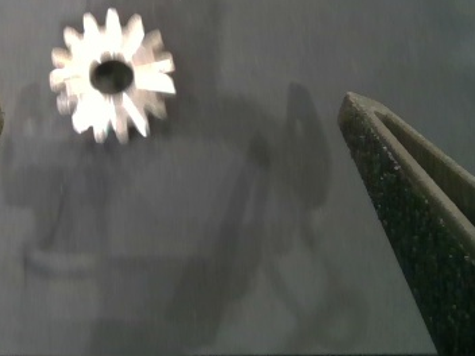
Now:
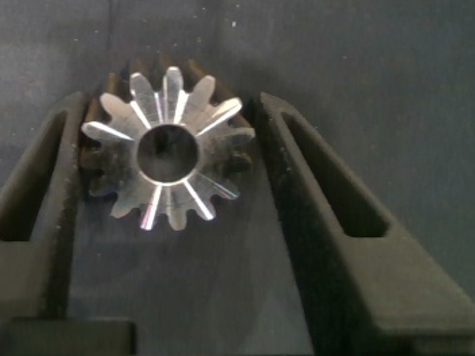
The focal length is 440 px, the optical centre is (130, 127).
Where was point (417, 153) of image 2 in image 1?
[334, 94]
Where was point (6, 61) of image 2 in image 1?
[14, 26]
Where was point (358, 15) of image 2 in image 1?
out of view
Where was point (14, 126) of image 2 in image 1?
[20, 75]
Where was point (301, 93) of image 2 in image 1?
[235, 46]
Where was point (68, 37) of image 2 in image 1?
[58, 7]
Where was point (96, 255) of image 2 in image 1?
[83, 182]
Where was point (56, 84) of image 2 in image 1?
[50, 42]
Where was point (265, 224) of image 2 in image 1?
[216, 156]
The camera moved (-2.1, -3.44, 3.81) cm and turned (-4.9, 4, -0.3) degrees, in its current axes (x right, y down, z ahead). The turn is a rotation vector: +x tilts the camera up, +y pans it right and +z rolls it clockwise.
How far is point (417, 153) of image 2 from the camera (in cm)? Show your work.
Same point in image 1: (334, 94)
Lens distortion: small
With the camera's turn undone = (334, 94) rotated by (4.9, -4, 0.3) degrees = (300, 58)
Parallax in x = 300 - 417 = -117 px
Pixels from centre = 300 - 130 = 170 px
Depth = (focal length * move right - pixels from centre * move ahead) / parallax = (440 * (-2.1) - 170 * 3.81) / (-117) = (-924 - 647.7) / (-117) = -1571.7 / (-117) = 13.4 cm
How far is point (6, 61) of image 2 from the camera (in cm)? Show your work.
Same point in image 1: (14, 26)
Lens distortion: small
With the camera's turn undone = (14, 26) rotated by (4.9, -4, 0.3) degrees = (-22, -18)
Parallax in y = -18 - 61 = -79 px
Pixels from centre = -18 - 127 = -145 px
Depth = (focal length * move down - pixels from centre * move ahead) / parallax = (440 * (-3.44) - (-145) * 3.81) / (-79) = (-1513.6 - (-552.45)) / (-79) = -961.15 / (-79) = 12.2 cm
